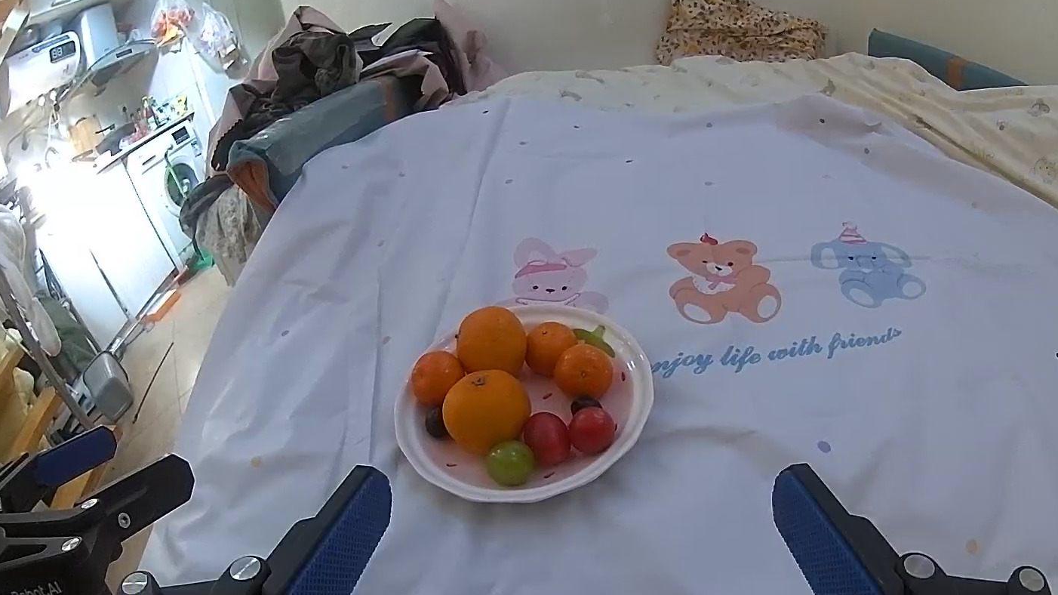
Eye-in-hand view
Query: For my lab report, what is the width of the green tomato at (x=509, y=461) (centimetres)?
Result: I'd say 3.0 centimetres.
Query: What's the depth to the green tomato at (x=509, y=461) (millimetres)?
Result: Close to 294 millimetres.
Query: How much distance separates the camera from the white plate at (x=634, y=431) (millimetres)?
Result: Roughly 305 millimetres from the viewpoint.
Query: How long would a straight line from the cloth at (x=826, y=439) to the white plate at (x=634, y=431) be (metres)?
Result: Looks like 0.137 metres.
